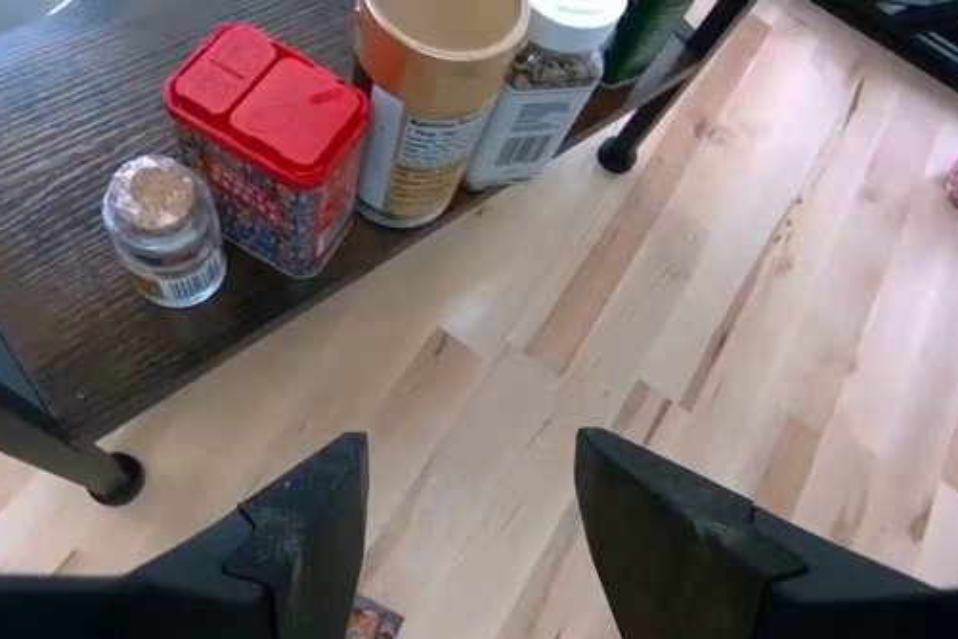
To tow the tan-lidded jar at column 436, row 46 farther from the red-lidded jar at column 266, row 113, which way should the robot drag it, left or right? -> right
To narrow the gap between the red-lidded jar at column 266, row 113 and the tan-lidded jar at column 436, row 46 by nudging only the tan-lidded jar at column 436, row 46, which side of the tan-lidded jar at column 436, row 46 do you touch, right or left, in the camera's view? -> right
